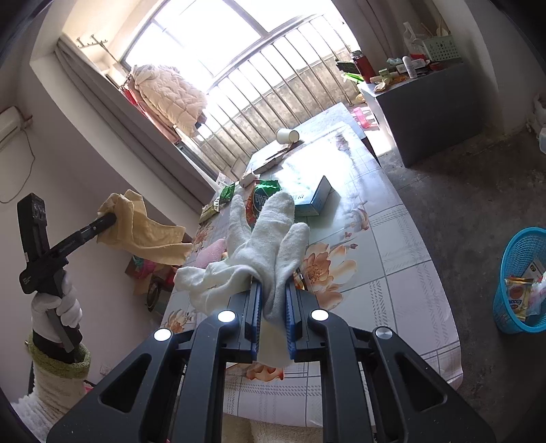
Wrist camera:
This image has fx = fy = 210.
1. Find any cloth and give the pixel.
[143, 232]
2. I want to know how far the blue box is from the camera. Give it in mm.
335 millimetres
